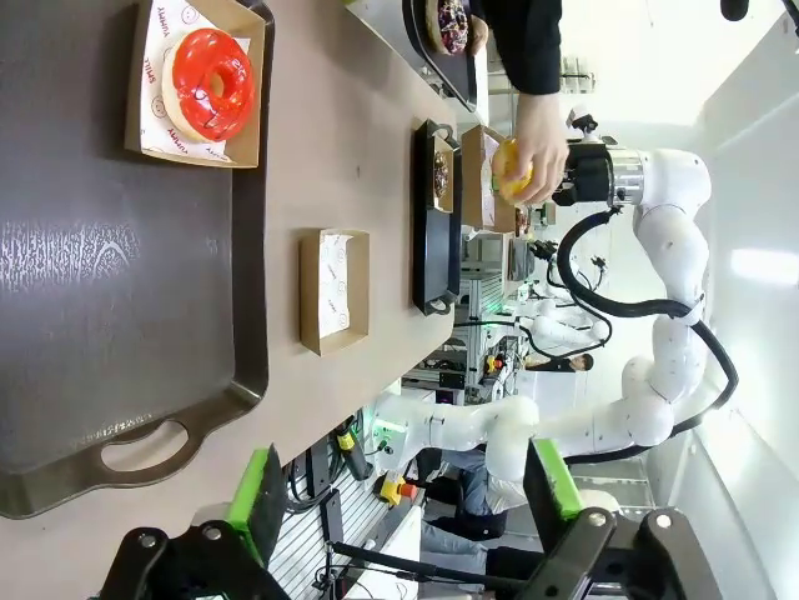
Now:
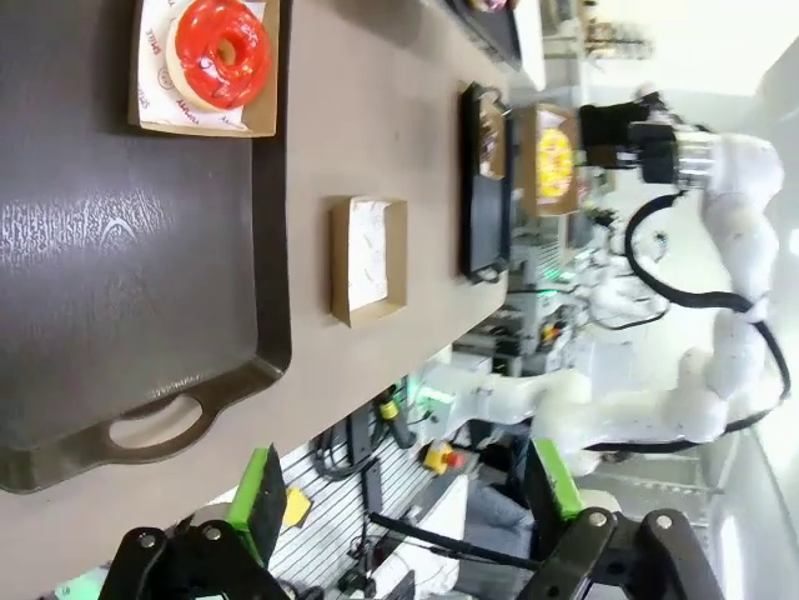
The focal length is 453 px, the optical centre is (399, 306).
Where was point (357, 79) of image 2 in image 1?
[325, 116]
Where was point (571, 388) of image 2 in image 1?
[521, 411]
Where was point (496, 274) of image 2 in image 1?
[445, 306]
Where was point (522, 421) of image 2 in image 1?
[476, 447]
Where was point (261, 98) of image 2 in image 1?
[244, 131]
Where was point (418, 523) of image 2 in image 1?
[380, 551]
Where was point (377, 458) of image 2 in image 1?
[336, 489]
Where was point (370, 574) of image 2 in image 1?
out of view
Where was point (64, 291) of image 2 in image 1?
[59, 312]
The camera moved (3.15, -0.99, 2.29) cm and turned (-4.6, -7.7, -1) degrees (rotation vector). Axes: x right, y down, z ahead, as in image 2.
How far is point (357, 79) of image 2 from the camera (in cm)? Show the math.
In image 1: (325, 116)
Lens distortion: too large to triangulate
Depth by eye ≈ 49.2 cm
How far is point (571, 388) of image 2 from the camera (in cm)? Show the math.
In image 1: (521, 411)
Lens distortion: too large to triangulate
Depth by eye ≈ 96.9 cm
